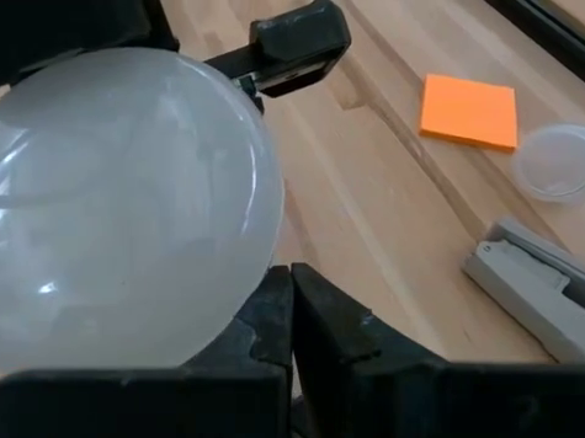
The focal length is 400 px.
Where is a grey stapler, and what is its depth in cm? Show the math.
Position in the image: (584, 314)
Edges: (539, 340), (583, 266)
Size in the image = √((583 - 539)² + (340 - 266)²) = 86 px
Physical size ≈ 5.0 cm
Depth = focal length × physical size / size in the image = 400 × 5.0 / 86 = 23.3 cm
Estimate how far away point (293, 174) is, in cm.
31.8
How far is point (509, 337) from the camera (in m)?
0.243
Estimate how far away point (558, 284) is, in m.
0.233
